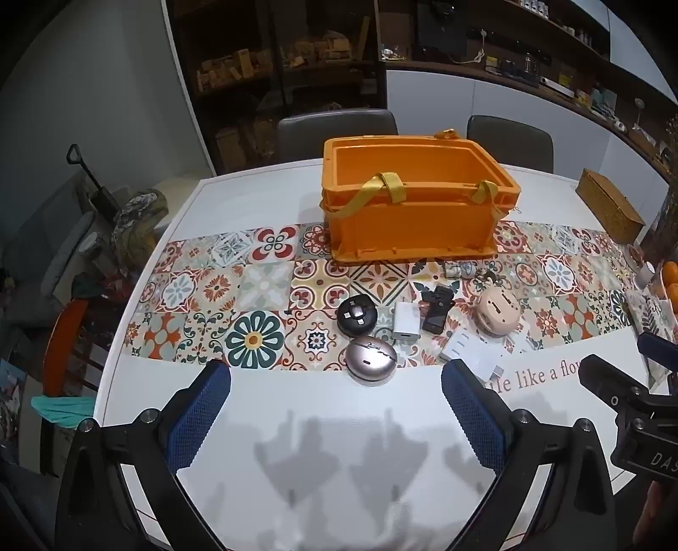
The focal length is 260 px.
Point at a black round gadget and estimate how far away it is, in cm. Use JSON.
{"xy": [357, 316], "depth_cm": 33.3}
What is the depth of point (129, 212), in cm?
100.0
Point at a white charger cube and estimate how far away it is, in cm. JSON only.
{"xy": [406, 324], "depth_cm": 32.3}
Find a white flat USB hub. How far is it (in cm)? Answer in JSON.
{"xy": [468, 354], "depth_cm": 29.2}
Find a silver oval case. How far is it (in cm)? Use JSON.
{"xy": [372, 359], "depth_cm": 29.3}
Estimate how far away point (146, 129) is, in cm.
108.5
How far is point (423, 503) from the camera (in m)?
0.206
